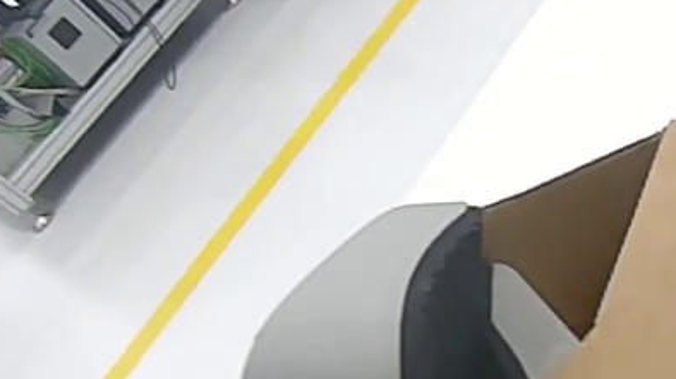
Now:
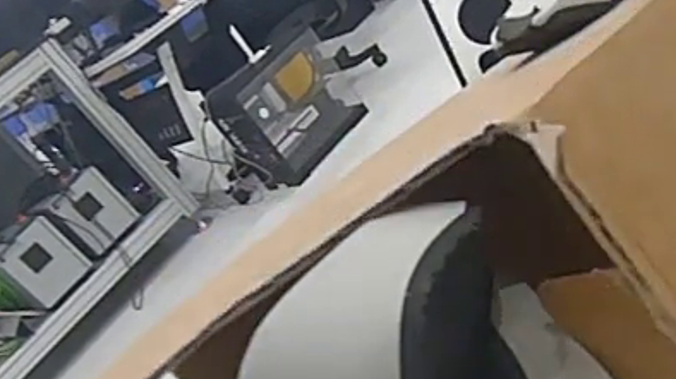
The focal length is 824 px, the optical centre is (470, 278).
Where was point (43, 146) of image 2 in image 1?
out of view
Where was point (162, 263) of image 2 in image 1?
[193, 41]
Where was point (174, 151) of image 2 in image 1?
out of view
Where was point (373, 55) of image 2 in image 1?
out of view
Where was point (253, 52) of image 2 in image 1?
out of view
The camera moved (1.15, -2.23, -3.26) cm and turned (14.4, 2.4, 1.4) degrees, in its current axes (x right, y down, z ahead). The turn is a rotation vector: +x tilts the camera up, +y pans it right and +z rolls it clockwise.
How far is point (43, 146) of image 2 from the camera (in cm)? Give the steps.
Same point in image 1: out of view, so can't triangulate
Estimated depth ≈ 362.7 cm
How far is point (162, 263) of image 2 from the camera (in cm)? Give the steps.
Same point in image 1: (193, 41)
Lens distortion: small
Without the rotation = (193, 41) rotated by (-14.4, -2.4, -1.4) degrees = (162, 259)
Shift in y = 259 − 263 = -4 px, too small to triangulate
Estimated depth ≈ 308.8 cm
